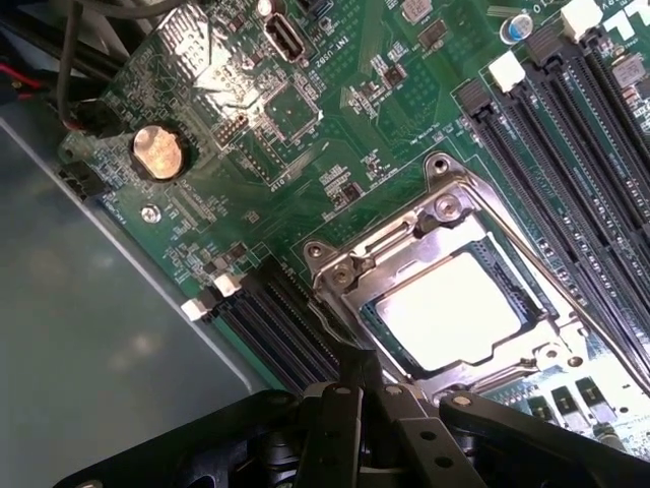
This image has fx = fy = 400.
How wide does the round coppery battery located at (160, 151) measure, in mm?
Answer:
approximately 20 mm
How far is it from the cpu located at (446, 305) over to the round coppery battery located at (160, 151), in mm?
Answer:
approximately 119 mm
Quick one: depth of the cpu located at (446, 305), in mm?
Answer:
approximately 146 mm
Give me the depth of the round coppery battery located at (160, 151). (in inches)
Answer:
approximately 5.8 in
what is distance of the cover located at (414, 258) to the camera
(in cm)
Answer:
approximately 14.2 cm
